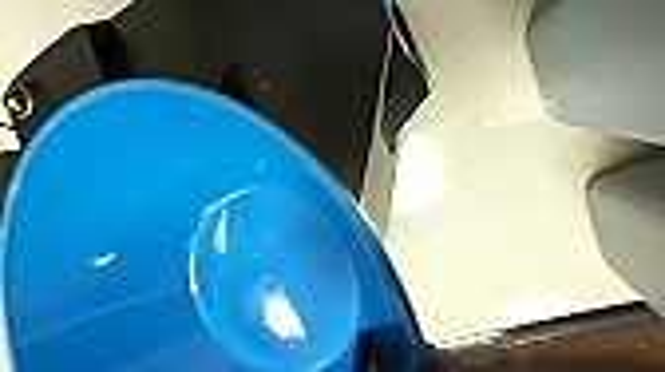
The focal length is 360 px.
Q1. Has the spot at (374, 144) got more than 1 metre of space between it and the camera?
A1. no

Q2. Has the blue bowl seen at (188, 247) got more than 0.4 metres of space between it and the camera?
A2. no

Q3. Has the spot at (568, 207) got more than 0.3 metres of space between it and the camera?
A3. yes

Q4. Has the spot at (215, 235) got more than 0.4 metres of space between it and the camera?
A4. no

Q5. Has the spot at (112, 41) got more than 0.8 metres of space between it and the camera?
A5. no

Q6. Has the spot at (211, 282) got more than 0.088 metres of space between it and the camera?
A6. yes

